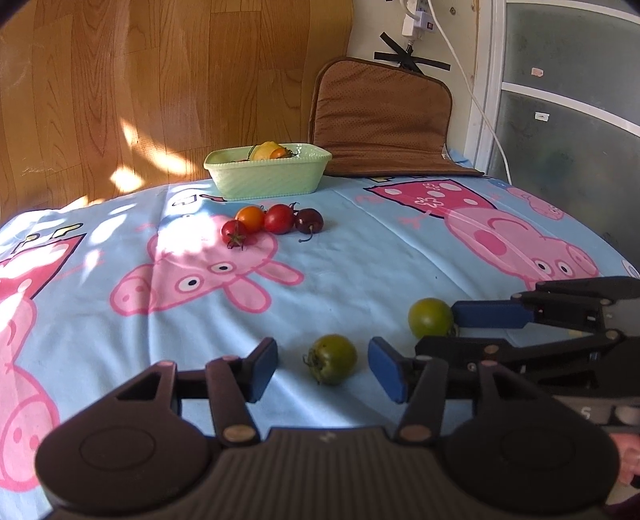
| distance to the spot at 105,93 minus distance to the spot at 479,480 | 29 cm |
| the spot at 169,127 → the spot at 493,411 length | 57 cm |
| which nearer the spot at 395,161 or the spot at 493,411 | The spot at 493,411 |
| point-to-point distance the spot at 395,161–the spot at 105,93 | 59 cm |
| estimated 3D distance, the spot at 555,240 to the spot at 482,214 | 12 cm |
